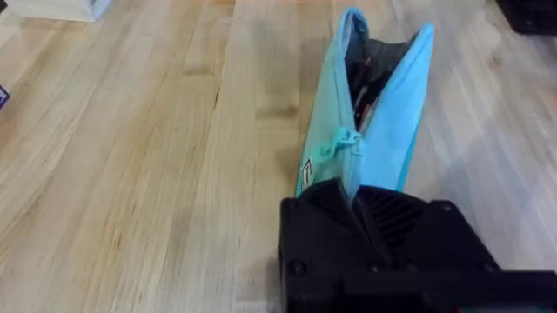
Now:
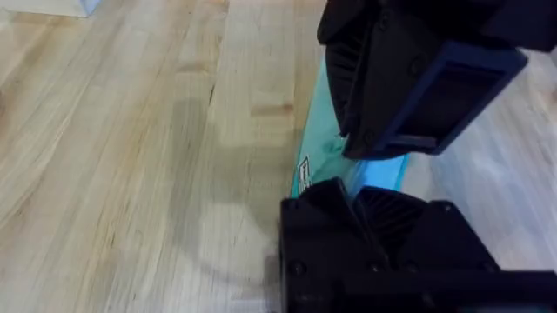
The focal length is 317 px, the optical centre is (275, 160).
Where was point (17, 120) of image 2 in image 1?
[27, 123]
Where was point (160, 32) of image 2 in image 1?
[166, 36]
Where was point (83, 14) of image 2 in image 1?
[91, 19]
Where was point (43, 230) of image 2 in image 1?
[51, 231]
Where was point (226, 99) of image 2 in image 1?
[231, 102]
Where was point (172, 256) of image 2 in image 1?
[178, 257]
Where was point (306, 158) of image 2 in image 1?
[309, 160]
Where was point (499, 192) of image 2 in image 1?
[504, 195]
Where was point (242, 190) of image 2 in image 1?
[246, 193]
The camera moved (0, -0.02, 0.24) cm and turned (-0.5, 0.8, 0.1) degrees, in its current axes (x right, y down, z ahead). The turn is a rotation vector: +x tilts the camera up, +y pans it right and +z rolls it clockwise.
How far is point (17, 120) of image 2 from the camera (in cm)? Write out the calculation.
Same point in image 1: (27, 123)
Lens distortion: small
Without the rotation = (27, 123) rotated by (0.5, -0.8, -0.1) degrees = (19, 120)
Shift in x = 19 - 17 = 2 px, too small to triangulate
Depth ≈ 32.4 cm
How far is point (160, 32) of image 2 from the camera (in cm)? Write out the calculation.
Same point in image 1: (166, 36)
Lens distortion: small
Without the rotation = (166, 36) rotated by (0.5, -0.8, -0.1) degrees = (160, 32)
Shift in x = 160 - 160 = 0 px, too small to triangulate
Depth ≈ 40.1 cm
